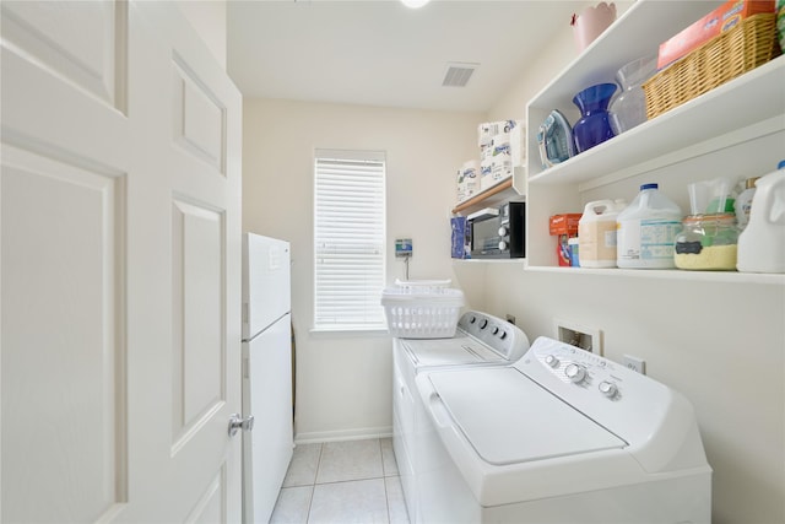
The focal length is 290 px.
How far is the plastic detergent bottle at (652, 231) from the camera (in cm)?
81.8
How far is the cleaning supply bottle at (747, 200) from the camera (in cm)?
65.9
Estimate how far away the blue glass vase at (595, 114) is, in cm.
103.1
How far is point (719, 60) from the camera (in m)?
0.648
